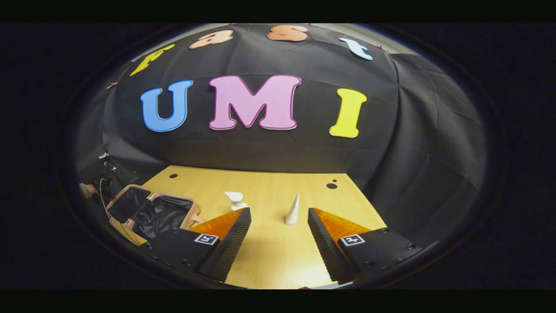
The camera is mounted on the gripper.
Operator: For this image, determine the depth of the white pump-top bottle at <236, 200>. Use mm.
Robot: About 293 millimeters.
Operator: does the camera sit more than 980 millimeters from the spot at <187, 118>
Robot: No.
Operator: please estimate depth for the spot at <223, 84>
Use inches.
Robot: About 14.6 inches.
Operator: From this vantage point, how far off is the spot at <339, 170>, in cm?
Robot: About 68.7 centimeters.
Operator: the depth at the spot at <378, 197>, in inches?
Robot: About 24.7 inches.
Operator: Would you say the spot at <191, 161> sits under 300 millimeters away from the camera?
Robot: No.
